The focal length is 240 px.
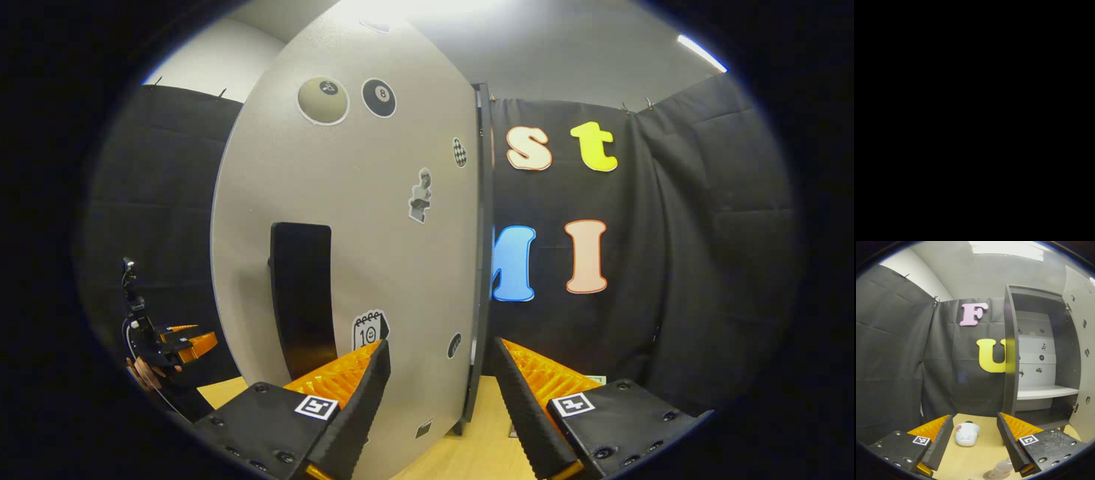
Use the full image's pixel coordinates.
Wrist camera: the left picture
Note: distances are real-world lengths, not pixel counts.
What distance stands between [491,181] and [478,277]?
18.4cm

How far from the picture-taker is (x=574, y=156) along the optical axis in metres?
0.77

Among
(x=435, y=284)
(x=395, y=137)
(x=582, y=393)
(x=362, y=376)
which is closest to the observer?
(x=582, y=393)

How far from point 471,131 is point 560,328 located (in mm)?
784

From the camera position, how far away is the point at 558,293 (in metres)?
0.73

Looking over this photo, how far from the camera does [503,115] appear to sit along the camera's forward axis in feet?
3.06

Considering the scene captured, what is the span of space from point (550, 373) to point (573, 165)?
37.61 inches

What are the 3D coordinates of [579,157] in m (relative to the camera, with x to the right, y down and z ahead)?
(0.618, -0.384, 0.762)

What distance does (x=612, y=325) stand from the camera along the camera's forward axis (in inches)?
23.99

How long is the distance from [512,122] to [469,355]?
3.454 ft

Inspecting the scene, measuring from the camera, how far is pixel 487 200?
0.38m

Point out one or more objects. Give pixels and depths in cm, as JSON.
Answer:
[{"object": "door", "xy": [378, 253], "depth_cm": 19.7}]

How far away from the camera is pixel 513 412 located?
0.254ft

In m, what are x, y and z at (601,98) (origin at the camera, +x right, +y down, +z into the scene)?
(0.873, -0.831, 0.734)

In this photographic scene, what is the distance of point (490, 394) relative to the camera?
0.57 meters

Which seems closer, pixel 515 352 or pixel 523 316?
pixel 515 352

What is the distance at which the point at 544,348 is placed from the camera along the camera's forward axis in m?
0.71

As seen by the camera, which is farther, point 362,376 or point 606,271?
point 606,271
